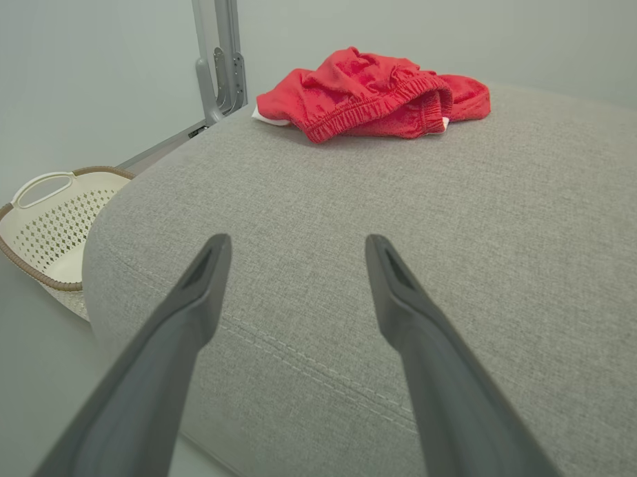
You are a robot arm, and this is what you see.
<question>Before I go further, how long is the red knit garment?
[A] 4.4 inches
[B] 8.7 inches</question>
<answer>B</answer>
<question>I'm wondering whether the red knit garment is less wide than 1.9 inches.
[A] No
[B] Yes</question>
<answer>A</answer>
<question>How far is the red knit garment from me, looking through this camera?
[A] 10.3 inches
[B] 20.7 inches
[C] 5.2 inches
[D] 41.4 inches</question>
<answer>A</answer>
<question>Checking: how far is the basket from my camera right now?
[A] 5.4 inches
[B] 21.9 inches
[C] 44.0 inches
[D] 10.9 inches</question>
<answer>B</answer>
